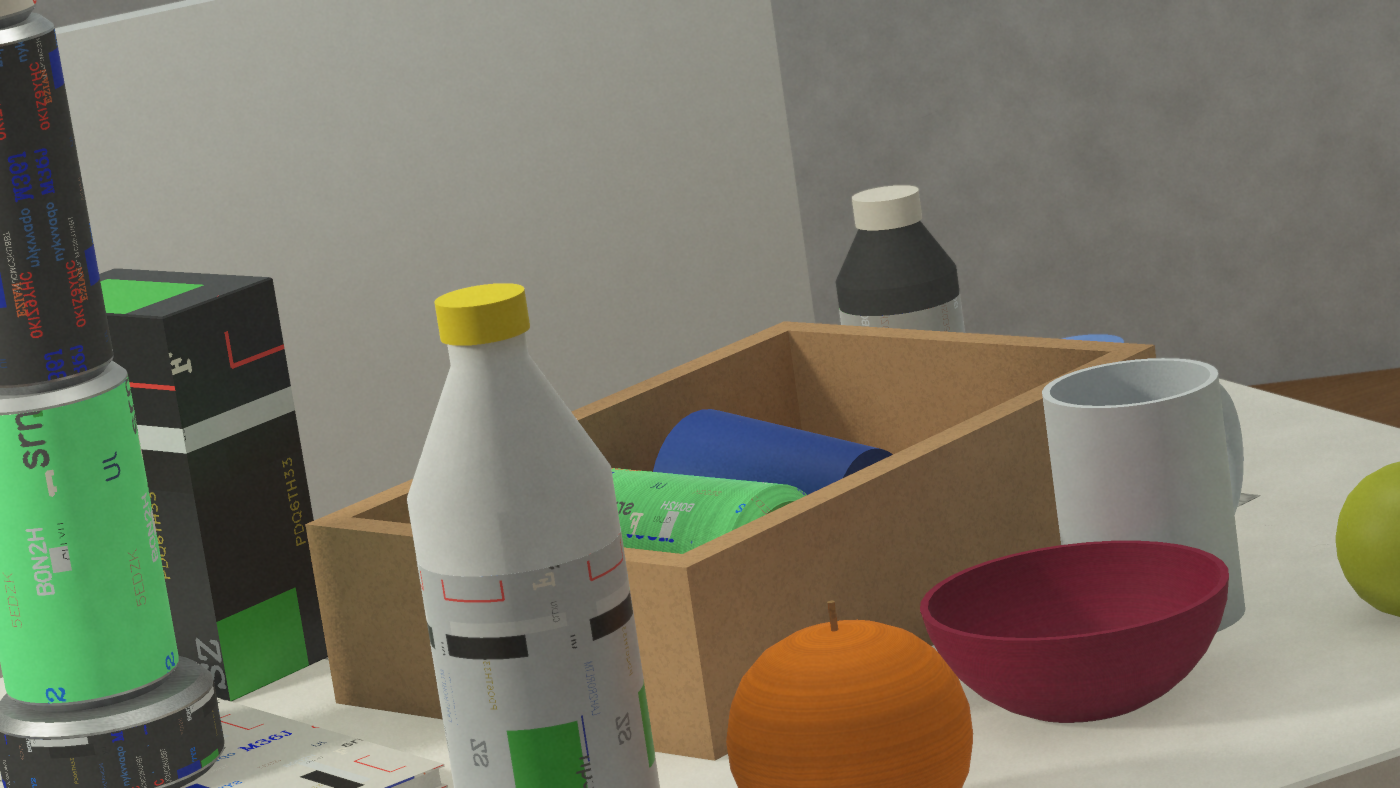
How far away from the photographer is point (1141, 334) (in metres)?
4.289

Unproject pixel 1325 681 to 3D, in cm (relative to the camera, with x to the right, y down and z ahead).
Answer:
(22.9, 10.5, 160.1)

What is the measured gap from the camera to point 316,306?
2273 mm

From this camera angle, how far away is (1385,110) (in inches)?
165.99

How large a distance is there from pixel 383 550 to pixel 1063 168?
2.614 m

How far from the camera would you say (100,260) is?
2214 millimetres

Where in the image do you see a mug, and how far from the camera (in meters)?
(1148, 459), 1.649 meters

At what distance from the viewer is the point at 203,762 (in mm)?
1643

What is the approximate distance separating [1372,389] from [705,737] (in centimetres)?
269.1

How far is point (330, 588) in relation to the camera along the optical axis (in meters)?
1.724

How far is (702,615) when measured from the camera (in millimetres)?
1600

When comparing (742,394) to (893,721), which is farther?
(742,394)

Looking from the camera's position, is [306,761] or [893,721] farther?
[306,761]

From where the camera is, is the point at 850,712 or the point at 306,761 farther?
the point at 306,761

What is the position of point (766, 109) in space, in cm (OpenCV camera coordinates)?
(3.6, -15.5, 237.7)

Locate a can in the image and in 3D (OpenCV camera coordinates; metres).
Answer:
(79,551), at (-0.229, 0.058, 1.614)

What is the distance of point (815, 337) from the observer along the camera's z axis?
1.910m

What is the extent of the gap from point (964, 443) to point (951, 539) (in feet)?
0.125

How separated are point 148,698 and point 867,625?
302 millimetres
